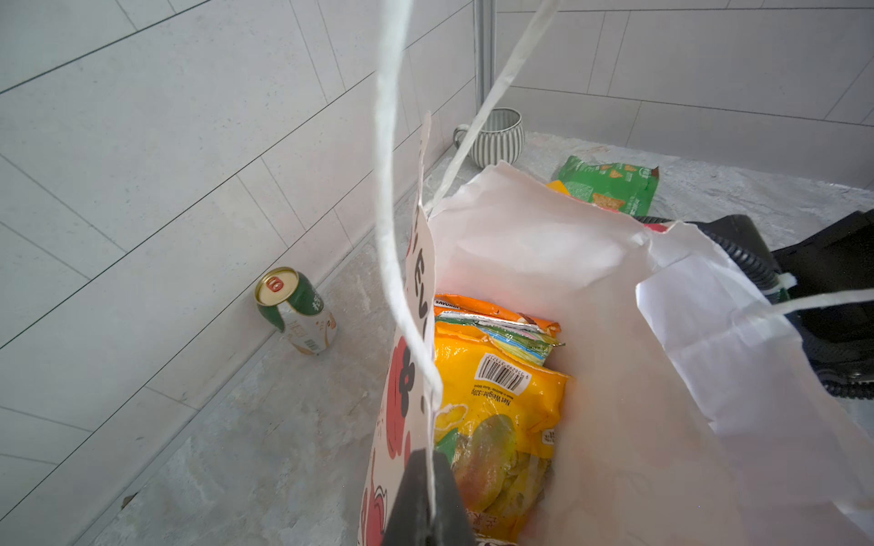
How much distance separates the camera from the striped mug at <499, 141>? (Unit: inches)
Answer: About 22.1 in.
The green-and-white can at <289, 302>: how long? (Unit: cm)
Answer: That's around 11.7 cm.
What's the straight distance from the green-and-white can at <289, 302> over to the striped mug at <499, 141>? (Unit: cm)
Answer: My estimate is 45.2 cm.
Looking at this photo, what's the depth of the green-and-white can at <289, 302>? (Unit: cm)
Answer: I'd estimate 35.1 cm.
